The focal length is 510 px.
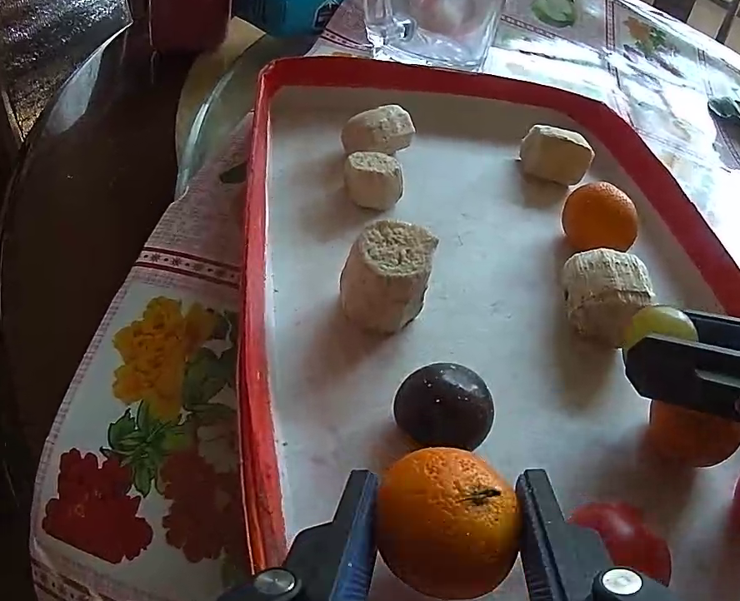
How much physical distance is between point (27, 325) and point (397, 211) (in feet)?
0.570

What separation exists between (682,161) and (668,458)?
0.267 metres

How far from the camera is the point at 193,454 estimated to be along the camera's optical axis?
13.9 centimetres

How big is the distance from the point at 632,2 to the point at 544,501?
23.57 inches

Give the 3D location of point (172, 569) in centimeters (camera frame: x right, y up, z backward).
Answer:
(-5.6, -7.0, -11.8)

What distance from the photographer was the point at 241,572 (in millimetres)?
119

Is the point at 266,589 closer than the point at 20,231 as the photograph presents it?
Yes

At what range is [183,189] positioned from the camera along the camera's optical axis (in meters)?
0.219

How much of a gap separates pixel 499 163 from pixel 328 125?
0.296ft

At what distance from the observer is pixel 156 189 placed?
25.7cm

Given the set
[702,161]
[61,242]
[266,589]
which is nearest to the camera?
[266,589]

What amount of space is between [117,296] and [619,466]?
18.7cm

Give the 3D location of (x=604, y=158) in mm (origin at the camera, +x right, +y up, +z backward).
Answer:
(137, 88, -276)

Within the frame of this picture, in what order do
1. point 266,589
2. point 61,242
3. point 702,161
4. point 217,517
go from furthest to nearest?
point 702,161
point 61,242
point 217,517
point 266,589

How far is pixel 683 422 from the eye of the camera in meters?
0.137

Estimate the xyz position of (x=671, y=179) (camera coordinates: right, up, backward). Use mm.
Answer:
(156, 69, -233)

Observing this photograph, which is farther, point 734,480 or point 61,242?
point 61,242

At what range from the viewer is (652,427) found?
15.0 centimetres

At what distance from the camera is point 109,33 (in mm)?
555

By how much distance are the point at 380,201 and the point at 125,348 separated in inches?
4.53

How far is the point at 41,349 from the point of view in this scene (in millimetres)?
186

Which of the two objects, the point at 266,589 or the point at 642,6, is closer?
the point at 266,589

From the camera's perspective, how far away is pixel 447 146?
10.15 inches
